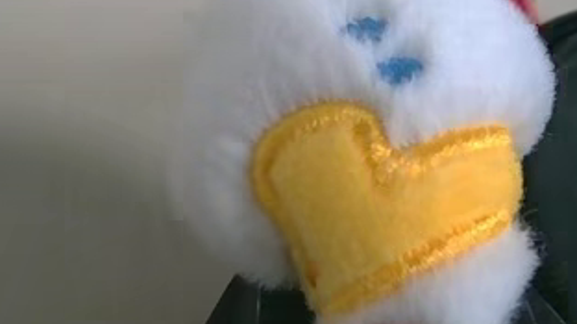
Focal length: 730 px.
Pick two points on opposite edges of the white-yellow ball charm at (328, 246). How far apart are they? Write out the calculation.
Physical size ≈ 3.3 cm
Opposite edges: (196, 232), (533, 268)
Size in the image = sqrt((533 - 196)^2 + (268 - 232)^2) = 339 px
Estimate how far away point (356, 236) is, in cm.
6.3
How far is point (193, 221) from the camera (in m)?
0.073
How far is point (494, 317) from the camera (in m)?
0.064
